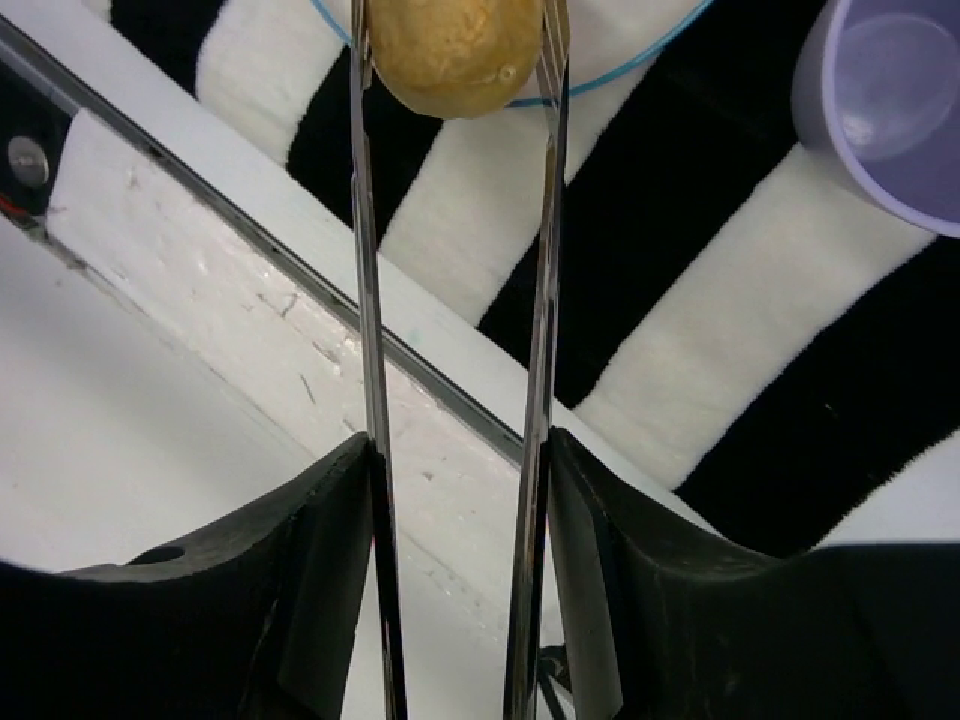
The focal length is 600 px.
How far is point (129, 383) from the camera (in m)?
0.410
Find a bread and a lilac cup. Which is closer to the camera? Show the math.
Bread: pixel (455, 53), depth ≈ 16.0 cm
Lilac cup: pixel (893, 105), depth ≈ 20.3 cm
Compare the depths: 16.0 < 20.3
Answer: bread
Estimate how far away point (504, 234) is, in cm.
26.1
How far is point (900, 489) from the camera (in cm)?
24.6
